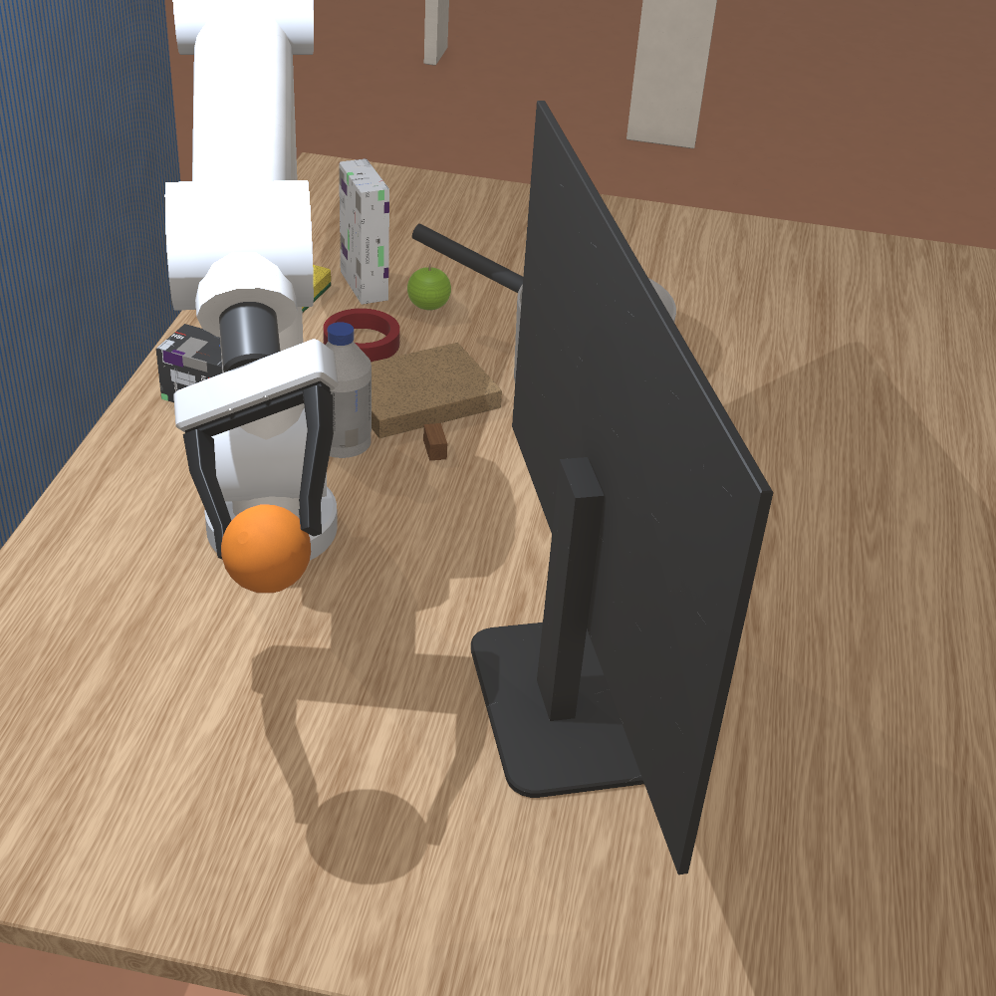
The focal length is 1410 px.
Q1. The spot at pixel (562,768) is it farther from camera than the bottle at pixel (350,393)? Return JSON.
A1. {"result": false}

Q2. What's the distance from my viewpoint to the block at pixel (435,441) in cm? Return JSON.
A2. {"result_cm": 166}

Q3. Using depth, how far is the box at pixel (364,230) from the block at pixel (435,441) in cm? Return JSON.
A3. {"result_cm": 38}

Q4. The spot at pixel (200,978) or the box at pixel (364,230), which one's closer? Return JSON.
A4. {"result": "spot at pixel (200,978)"}

